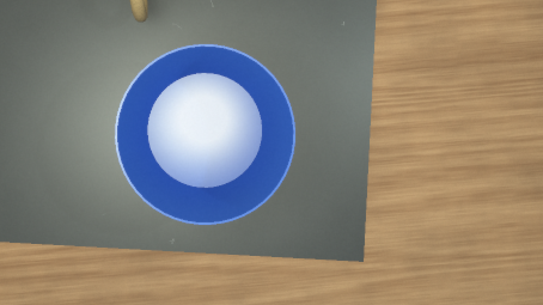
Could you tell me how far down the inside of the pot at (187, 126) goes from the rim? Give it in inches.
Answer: 4 inches
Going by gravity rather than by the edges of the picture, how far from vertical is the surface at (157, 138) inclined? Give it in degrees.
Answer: 90 degrees
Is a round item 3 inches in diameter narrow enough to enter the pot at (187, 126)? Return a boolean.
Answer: true
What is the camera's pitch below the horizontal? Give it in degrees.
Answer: 84 degrees
